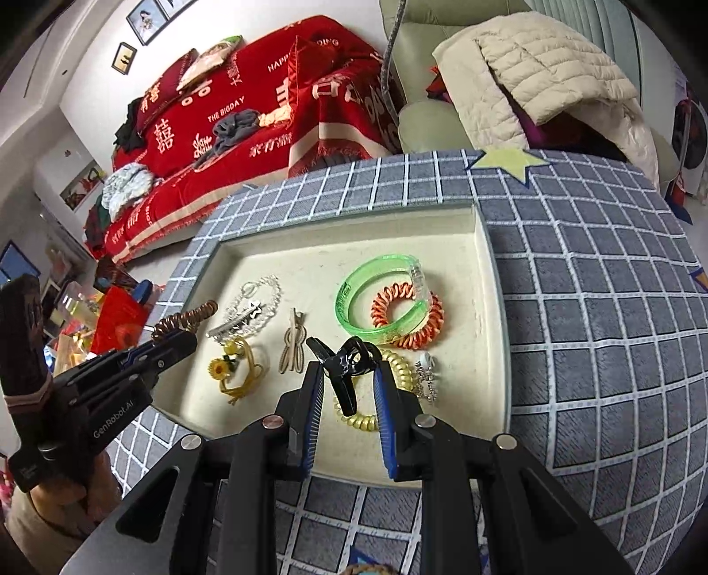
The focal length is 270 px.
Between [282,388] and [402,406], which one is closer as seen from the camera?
[402,406]

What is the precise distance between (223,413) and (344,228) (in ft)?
0.673

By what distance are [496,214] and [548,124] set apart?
15.07 inches

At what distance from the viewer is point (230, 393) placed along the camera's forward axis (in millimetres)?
208

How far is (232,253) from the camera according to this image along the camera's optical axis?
317 mm

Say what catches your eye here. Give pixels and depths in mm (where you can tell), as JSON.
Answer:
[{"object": "orange coil tie", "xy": [435, 318]}, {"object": "green bangle", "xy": [372, 301]}, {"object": "silver chain bracelet", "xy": [260, 296]}, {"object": "sunflower hair tie", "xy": [230, 367]}, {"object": "beige hairpin", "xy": [292, 344], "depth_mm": 219}, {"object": "silver clip", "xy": [230, 324], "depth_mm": 250}]

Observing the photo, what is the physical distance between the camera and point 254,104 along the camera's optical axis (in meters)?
1.171

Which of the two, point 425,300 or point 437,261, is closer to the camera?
point 425,300

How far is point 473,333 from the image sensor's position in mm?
178

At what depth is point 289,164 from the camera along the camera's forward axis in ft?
2.739

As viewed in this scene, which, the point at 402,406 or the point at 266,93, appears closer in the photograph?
the point at 402,406

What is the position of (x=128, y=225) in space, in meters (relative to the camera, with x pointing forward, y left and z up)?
(1.407, 1.542, 0.539)

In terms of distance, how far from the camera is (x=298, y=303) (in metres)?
0.245

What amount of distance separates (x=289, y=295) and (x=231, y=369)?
0.088m

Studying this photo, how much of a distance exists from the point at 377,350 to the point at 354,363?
0.012m

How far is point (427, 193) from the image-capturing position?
0.281m

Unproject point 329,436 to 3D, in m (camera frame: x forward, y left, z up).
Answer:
(0.170, 0.012, -0.092)

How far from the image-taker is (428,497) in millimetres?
54
